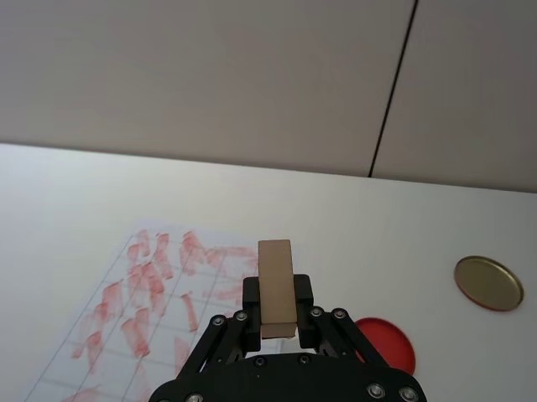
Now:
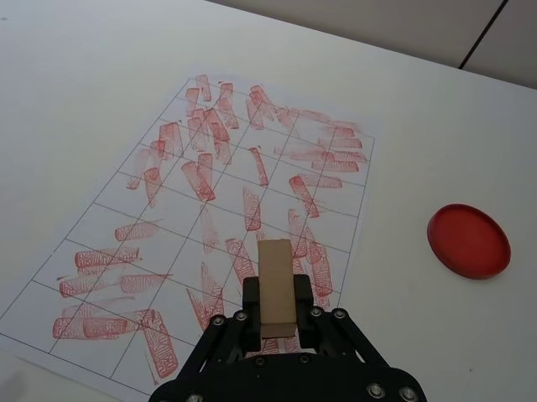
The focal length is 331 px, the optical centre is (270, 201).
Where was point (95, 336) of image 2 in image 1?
out of view
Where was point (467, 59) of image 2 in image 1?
[373, 165]
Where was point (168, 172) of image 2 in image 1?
[109, 333]
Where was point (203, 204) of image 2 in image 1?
[138, 361]
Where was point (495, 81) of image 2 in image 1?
[401, 182]
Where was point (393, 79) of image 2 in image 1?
[310, 200]
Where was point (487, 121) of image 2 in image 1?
[395, 224]
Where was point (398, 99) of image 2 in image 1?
[315, 218]
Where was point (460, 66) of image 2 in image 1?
[369, 174]
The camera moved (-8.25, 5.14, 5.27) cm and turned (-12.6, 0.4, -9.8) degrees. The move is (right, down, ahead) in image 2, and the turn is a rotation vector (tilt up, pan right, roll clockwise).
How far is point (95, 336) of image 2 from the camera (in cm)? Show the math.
Same point in image 1: out of view, so can't triangulate
Depth ≈ 20.1 cm
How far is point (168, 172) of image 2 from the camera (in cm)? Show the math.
Same point in image 1: (109, 333)
Lens distortion: small
Corrected for the turn = (109, 333) rotated by (12.6, -0.4, 9.8) degrees = (101, 227)
Parallax in x = 101 − 168 = -67 px
Pixels from centre = 101 − 270 = -169 px
Depth = (focal length × move right − pixels from centre × move ahead) ÷ parallax = (331 × (-8.25) − (-169) × 5.27) ÷ (-67) = (-2730.75 − (-890.63)) ÷ (-67) = -1840.12 ÷ (-67) = 27.5 cm
